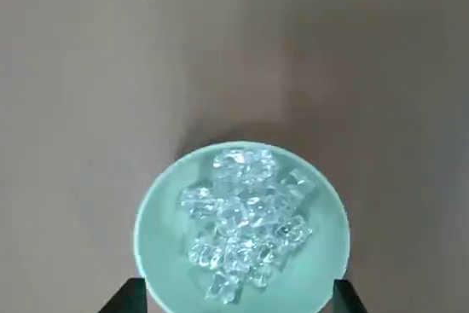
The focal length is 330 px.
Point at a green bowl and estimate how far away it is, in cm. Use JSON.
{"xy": [198, 305], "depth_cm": 23.5}
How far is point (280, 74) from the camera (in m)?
0.230
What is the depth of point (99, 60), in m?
0.226
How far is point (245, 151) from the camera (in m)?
0.214
